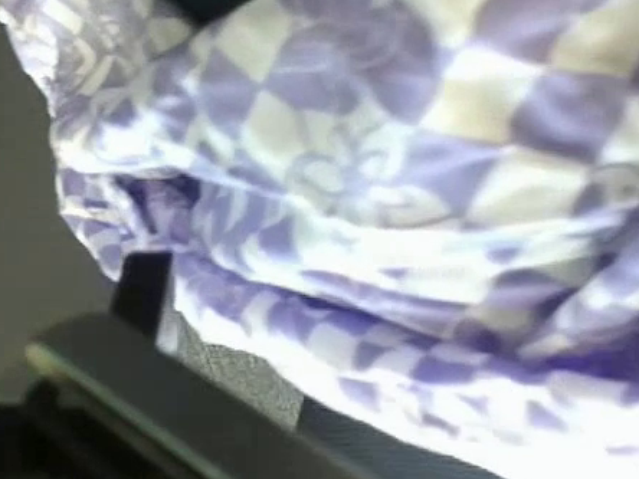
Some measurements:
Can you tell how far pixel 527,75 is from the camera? Around 6.2 inches.
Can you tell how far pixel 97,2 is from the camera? Around 10.7 inches.
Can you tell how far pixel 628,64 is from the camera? Around 6.3 inches.
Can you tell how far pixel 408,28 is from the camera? Around 6.1 inches.
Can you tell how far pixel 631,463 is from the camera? Around 7.9 inches.
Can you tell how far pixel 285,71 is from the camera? Around 6.9 inches.
